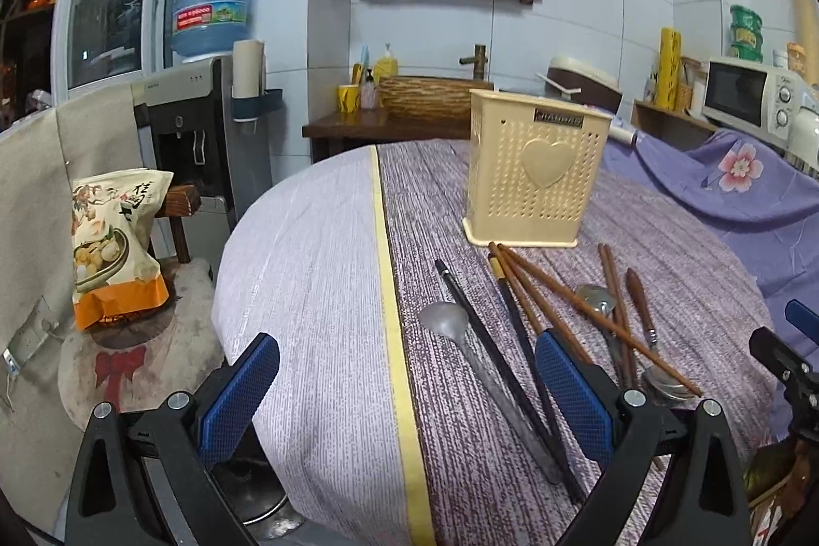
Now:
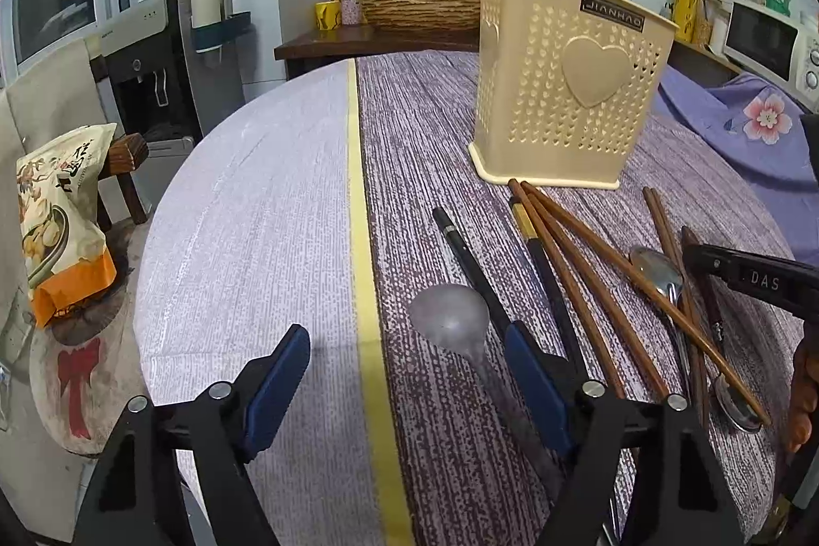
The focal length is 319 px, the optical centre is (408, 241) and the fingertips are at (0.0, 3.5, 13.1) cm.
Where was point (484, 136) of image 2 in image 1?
[471, 213]
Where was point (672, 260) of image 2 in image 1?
[613, 292]
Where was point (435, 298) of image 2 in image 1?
[434, 309]
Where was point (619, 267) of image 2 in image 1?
[566, 296]
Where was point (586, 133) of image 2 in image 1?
[544, 206]
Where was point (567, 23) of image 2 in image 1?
[525, 131]
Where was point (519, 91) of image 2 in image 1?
[493, 181]
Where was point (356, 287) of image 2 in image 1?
[384, 303]
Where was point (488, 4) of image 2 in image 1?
[473, 118]
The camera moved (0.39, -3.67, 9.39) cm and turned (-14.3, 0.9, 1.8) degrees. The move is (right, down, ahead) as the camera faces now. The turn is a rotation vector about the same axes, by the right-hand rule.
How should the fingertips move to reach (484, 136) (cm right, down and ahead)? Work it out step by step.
Same point in image 1: (471, 213)
Lens distortion: too large to triangulate
Estimated depth ≈ 21.7 cm
Right of the camera ≈ 5.5 cm
Down from the camera ≈ -7.6 cm
From the fingertips = (right, down, depth) - fingertips = (5.5, -7.6, 21.7) - (0.0, 3.5, 13.1) = (5.5, -11.1, 8.6) cm
Between the fingers? no
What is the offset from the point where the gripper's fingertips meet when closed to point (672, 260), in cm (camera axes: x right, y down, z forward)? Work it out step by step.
Same point in image 1: (613, 292)
Lens distortion: too large to triangulate
Estimated depth ≈ 16.5 cm
Right of the camera ≈ 18.4 cm
Down from the camera ≈ 1.3 cm
From the fingertips = (right, down, depth) - fingertips = (18.4, 1.3, 16.5) - (0.0, 3.5, 13.1) = (18.4, -2.2, 3.4) cm
Between the fingers? no
